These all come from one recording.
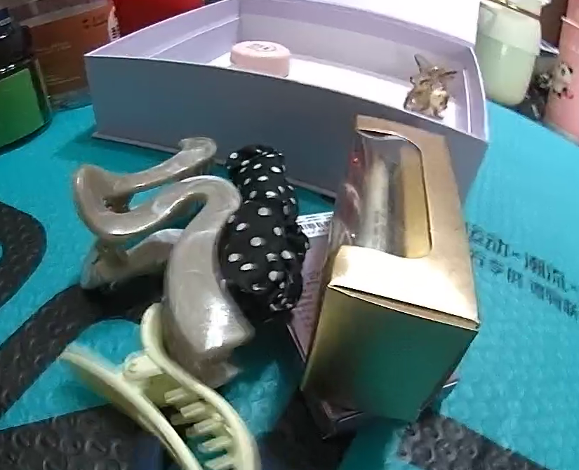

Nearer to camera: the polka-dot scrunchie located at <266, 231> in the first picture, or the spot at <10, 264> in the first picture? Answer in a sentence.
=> Between the polka-dot scrunchie located at <266, 231> in the first picture and the spot at <10, 264> in the first picture, the lens is nearest to the polka-dot scrunchie located at <266, 231> in the first picture.
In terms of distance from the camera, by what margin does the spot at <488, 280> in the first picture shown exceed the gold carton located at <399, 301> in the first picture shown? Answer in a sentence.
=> With the gold carton located at <399, 301> in the first picture shown set to zero depth, the spot at <488, 280> in the first picture shown sits at 4.1 inches.
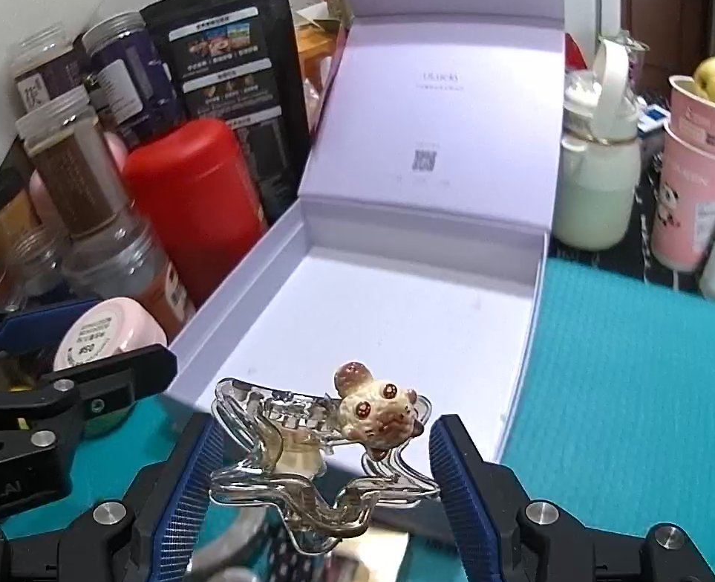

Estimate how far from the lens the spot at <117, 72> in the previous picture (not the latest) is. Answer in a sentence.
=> The spot at <117, 72> in the previous picture (not the latest) appears at a camera distance of 8.8 inches.
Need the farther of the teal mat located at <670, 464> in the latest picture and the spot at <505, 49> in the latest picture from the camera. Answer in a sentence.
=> Out of the teal mat located at <670, 464> in the latest picture and the spot at <505, 49> in the latest picture, the one further from the camera is the spot at <505, 49> in the latest picture.
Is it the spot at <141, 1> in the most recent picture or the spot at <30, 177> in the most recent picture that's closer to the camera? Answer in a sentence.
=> Between the spot at <141, 1> in the most recent picture and the spot at <30, 177> in the most recent picture, the lens is nearest to the spot at <30, 177> in the most recent picture.
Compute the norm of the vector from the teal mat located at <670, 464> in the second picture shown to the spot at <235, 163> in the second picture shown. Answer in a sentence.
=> The 3D distance between the teal mat located at <670, 464> in the second picture shown and the spot at <235, 163> in the second picture shown comes to 15.4 inches.
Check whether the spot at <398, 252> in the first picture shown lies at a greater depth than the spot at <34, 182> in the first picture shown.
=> No.
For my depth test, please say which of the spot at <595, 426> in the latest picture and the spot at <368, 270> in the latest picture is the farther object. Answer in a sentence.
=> Looking at the spot at <595, 426> in the latest picture and the spot at <368, 270> in the latest picture, the one further back is the spot at <368, 270> in the latest picture.
